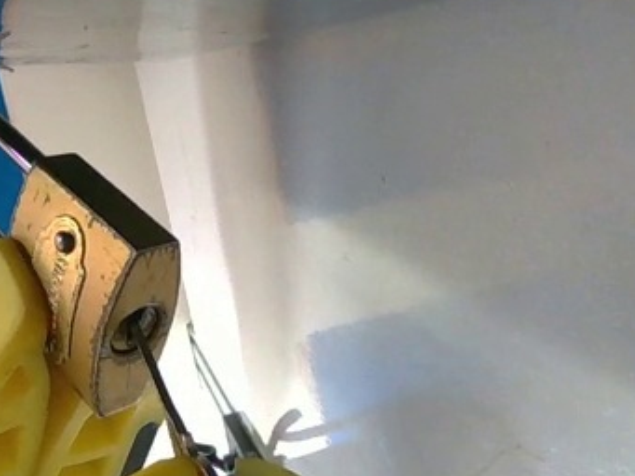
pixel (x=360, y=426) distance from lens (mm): 233
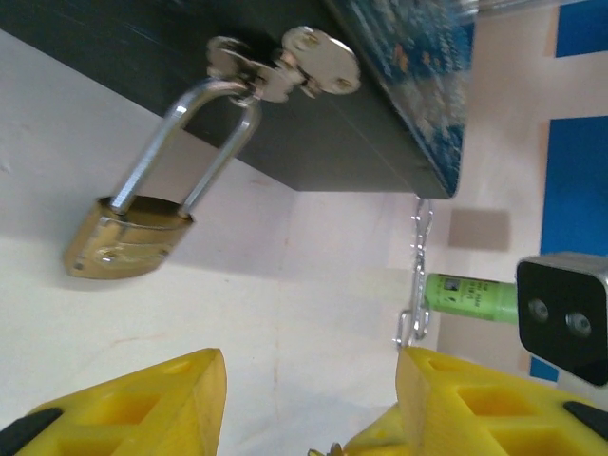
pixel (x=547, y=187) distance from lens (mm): 606
